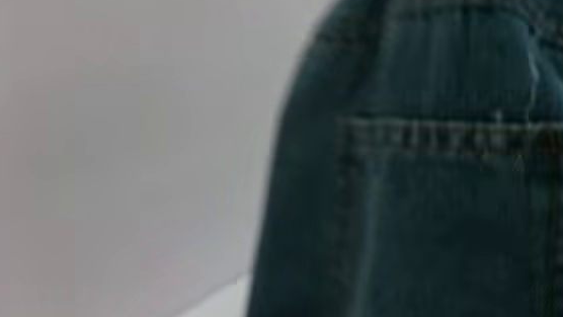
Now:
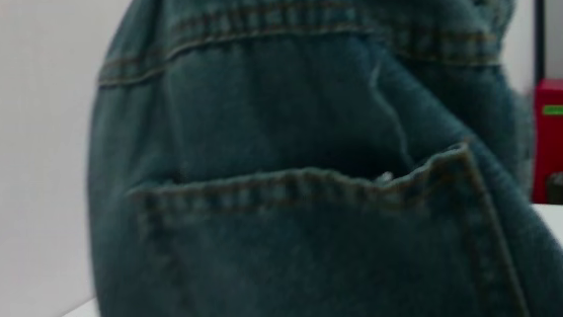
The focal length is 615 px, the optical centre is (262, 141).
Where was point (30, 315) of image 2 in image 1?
[239, 276]
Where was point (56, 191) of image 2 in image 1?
[256, 166]
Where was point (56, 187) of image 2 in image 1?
[256, 162]
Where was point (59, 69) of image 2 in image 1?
[259, 55]
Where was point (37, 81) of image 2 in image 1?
[243, 67]
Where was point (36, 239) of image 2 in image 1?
[242, 208]
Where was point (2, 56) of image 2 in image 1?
[217, 45]
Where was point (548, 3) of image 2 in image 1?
out of view
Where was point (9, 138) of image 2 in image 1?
[222, 118]
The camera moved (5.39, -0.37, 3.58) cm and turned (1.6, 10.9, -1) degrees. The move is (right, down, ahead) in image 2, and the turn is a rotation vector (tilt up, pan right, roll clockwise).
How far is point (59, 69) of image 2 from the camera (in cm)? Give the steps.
In image 1: (259, 55)
Lens distortion: small
Corrected for the turn = (259, 55) rotated by (-1.6, -10.9, 1) degrees = (142, 70)
Parallax in x = 142 − 59 = 83 px
Pixels from centre = 142 − 262 = -120 px
Depth = (focal length × move right − pixels from centre × move ahead) / parallax = (615 × 5.39 − (-120) × 3.58) / 83 = (3314.85 − (-429.6)) / 83 = 3744.45 / 83 = 45.1 cm
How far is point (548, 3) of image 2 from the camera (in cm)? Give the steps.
In image 1: out of view, so can't triangulate
Estimated depth ≈ 144.4 cm
